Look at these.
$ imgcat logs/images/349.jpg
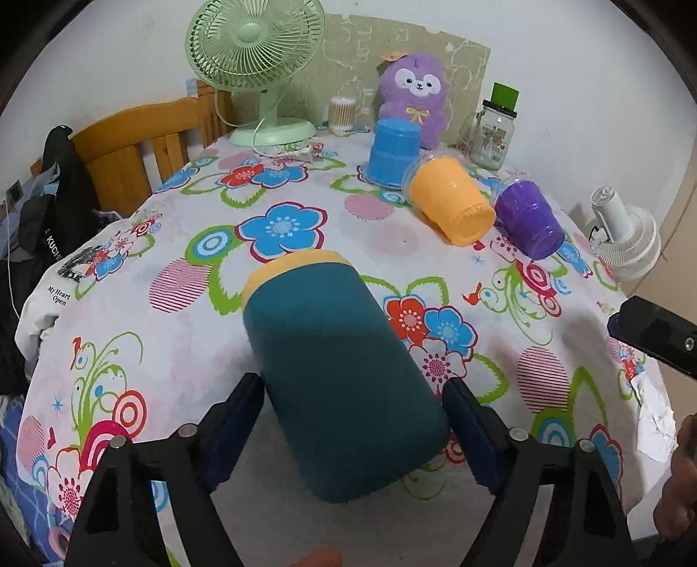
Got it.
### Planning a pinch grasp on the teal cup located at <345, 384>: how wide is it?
The width of the teal cup located at <345, 384> is 5.9 centimeters.

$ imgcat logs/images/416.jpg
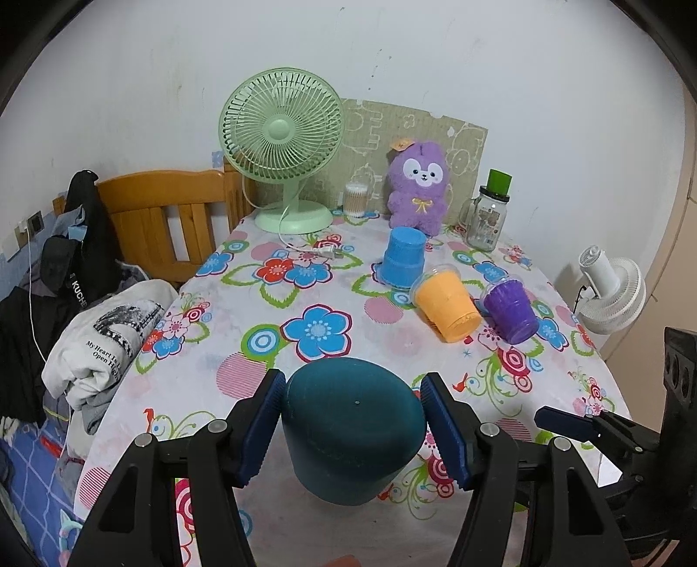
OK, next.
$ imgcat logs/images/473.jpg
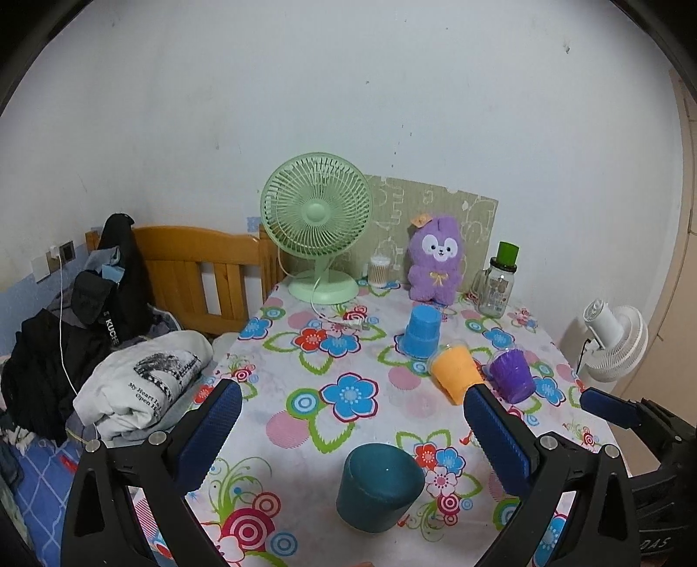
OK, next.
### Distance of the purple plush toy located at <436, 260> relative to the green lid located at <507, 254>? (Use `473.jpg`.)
Measured in 3D, the distance from the green lid located at <507, 254> to the purple plush toy located at <436, 260> is 17.9 centimeters.

